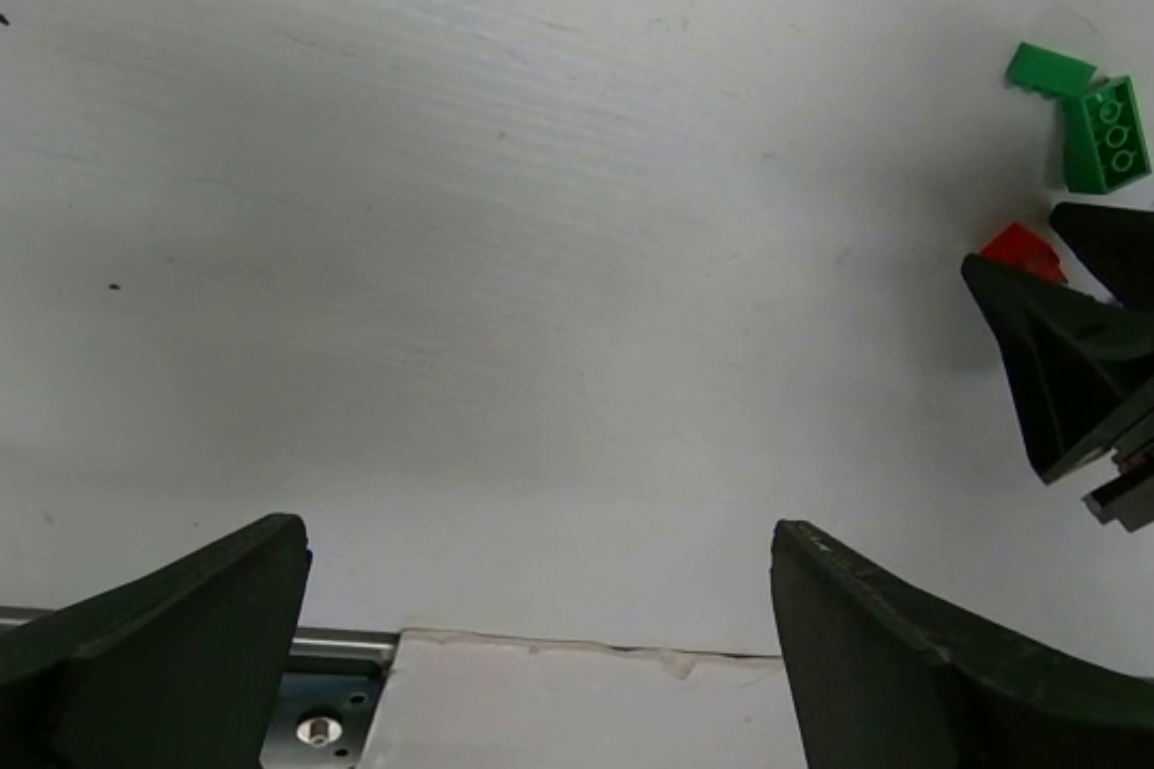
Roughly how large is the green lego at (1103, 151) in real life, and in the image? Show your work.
Actual span ≈ 3.2 cm
Opposite edges: (1089, 91), (1112, 189)
Span in pixels = √((1112 − 1089)² + (189 − 91)²) = 101 px
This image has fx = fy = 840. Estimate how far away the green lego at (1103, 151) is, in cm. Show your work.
Depth = focal length × actual span ÷ span in pixels = 840 × 3.2 ÷ 101 = 26.6 cm
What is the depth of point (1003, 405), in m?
0.341
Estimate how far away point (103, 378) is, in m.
0.257
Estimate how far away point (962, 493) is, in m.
0.371
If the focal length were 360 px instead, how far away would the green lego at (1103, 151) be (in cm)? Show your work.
Depth = focal length × actual span ÷ span in pixels = 360 × 3.2 ÷ 101 = 11.4 cm
